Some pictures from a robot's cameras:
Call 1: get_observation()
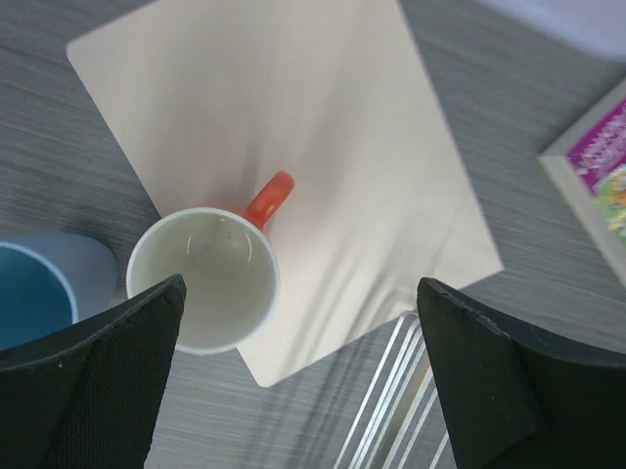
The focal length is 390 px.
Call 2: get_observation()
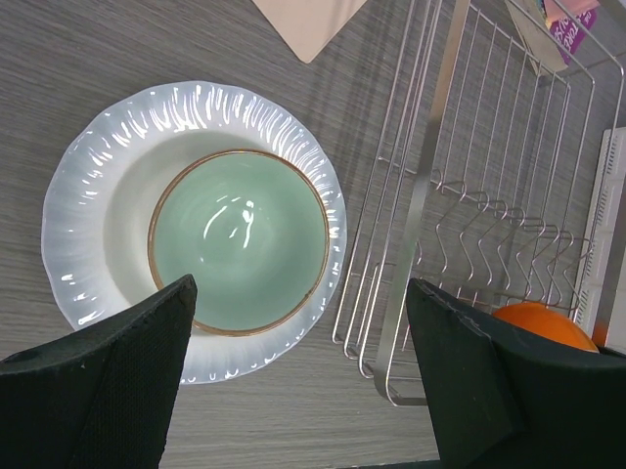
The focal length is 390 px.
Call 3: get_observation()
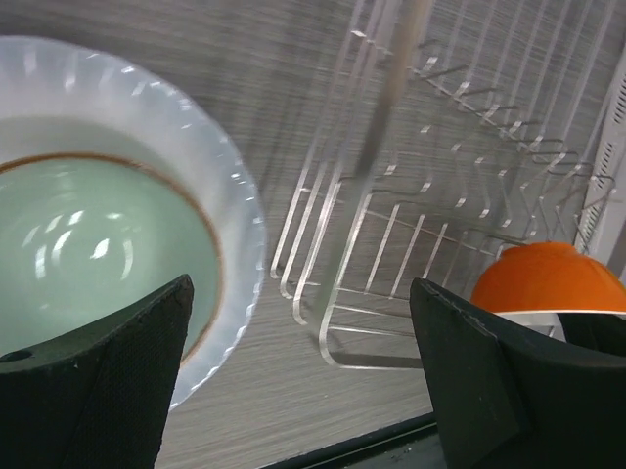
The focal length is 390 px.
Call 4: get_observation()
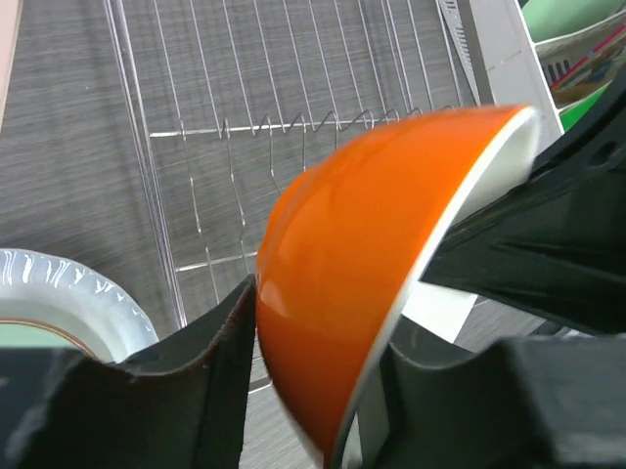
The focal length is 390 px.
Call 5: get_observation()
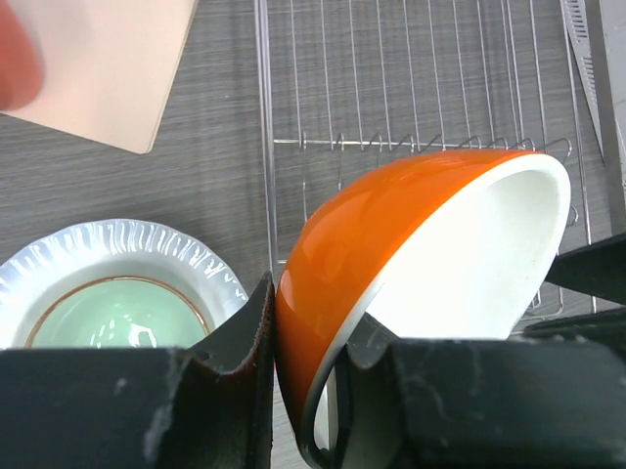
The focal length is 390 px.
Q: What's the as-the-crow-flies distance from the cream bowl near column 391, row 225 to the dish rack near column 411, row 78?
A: About 377 mm
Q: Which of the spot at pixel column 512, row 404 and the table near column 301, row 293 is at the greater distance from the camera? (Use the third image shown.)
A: The table near column 301, row 293
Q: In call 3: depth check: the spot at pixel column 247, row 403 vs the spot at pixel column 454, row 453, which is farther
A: The spot at pixel column 247, row 403
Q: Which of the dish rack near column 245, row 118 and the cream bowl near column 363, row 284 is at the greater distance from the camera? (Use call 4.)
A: The dish rack
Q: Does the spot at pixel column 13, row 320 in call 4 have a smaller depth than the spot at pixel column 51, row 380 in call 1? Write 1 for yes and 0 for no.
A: 0
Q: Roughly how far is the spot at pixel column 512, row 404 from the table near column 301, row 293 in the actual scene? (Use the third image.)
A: About 235 mm
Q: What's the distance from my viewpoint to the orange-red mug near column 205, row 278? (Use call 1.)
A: About 303 mm
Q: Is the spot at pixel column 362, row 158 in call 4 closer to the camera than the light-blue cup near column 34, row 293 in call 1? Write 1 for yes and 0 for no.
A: 1
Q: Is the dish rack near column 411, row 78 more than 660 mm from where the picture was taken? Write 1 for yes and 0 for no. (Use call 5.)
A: 0
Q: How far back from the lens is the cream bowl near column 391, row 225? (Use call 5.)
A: About 89 mm
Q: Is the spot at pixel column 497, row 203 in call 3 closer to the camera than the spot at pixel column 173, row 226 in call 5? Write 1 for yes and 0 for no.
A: 0
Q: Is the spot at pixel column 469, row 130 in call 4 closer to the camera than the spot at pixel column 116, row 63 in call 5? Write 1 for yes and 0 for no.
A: 1
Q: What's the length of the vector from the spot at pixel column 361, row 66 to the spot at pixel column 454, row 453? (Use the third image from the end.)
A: About 260 mm
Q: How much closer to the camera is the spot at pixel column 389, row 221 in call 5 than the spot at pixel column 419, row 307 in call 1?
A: 58 mm
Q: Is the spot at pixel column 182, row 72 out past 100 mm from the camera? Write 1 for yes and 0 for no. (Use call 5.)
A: 1
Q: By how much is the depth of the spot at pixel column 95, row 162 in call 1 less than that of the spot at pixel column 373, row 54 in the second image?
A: 80 mm
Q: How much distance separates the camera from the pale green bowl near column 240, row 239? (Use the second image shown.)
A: About 287 mm
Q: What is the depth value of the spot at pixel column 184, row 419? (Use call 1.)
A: About 327 mm
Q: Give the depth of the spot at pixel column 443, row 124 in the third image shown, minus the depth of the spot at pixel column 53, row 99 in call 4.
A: 46 mm
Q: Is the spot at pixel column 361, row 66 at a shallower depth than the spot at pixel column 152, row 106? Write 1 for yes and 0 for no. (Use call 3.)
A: 0
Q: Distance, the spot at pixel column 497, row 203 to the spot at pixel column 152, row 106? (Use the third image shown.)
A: About 352 mm
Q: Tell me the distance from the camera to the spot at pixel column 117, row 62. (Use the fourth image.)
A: About 318 mm
